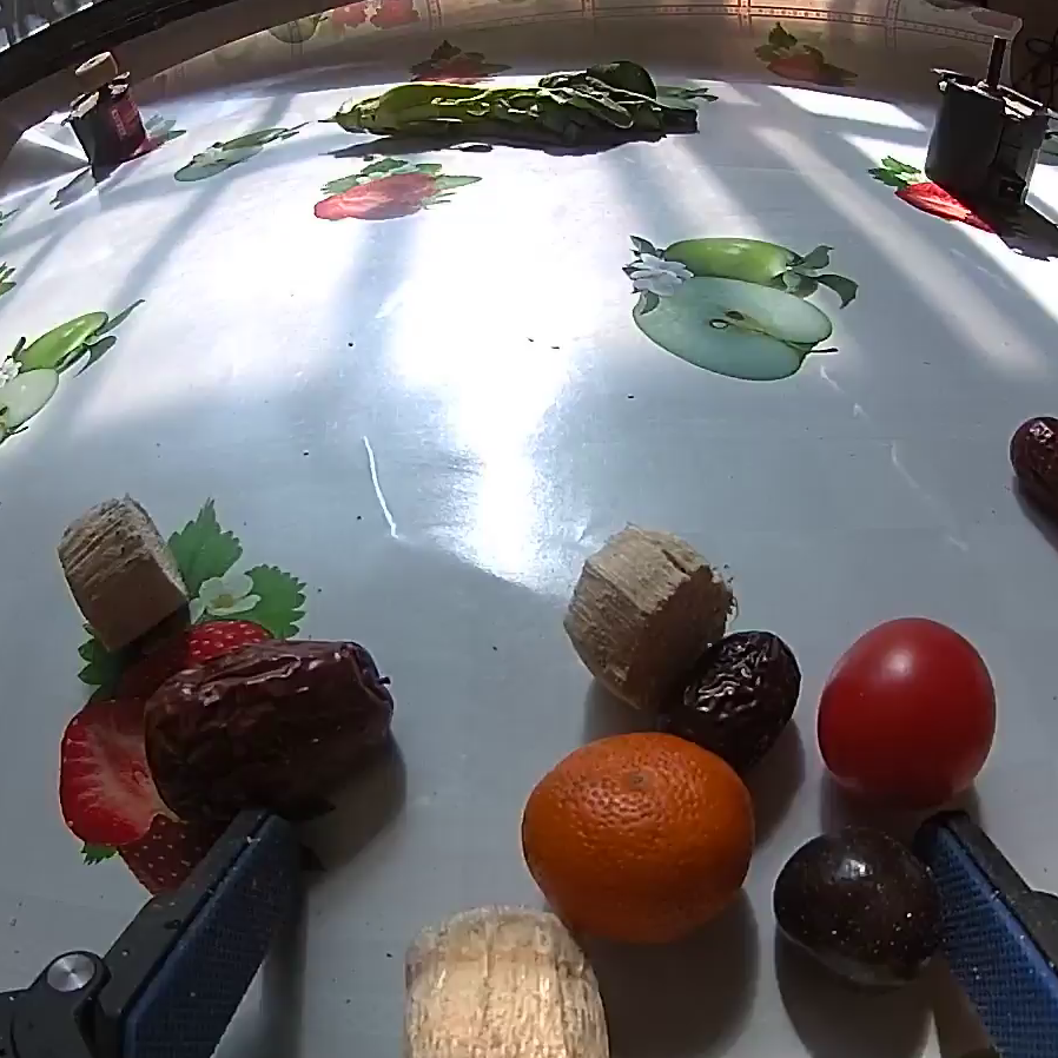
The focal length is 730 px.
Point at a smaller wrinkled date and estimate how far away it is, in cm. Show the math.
Position in the image: (735, 696)
Edges: (697, 668), (785, 726)
Span in pixels = sqrt((785 - 697)**2 + (726 - 668)**2) = 105 px
True span ~ 1.7 cm
Depth = focal length * true span / span in pixels = 730 * 1.7 / 105 = 11.8 cm
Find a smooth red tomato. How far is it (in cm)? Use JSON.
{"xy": [906, 708], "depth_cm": 9.9}
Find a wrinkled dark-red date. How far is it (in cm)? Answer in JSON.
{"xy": [270, 723], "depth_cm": 10.1}
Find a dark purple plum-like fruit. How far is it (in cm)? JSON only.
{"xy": [859, 906], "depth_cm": 8.6}
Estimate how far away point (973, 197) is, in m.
0.280
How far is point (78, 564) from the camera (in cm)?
11.4
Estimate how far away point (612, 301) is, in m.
0.203
